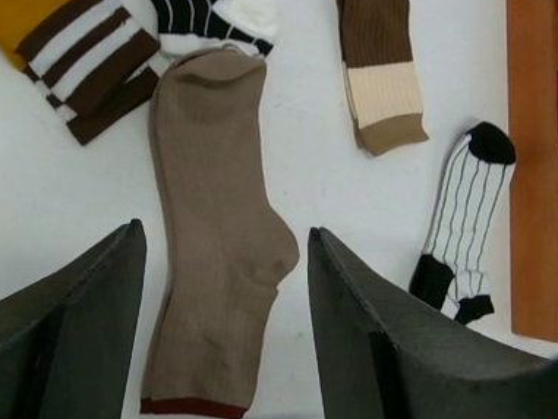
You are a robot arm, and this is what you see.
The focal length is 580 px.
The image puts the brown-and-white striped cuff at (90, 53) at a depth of 0.344 meters.
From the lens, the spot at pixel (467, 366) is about 0.065 meters away.
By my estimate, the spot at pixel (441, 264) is 0.506 meters from the camera.
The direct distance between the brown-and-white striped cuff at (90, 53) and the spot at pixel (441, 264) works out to 0.336 meters.
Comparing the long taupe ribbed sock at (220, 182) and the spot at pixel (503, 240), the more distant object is the spot at pixel (503, 240).
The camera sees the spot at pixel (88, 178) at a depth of 0.354 meters.
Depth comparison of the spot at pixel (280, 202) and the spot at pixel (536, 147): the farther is the spot at pixel (536, 147).
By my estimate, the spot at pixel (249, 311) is 0.417 meters from the camera.
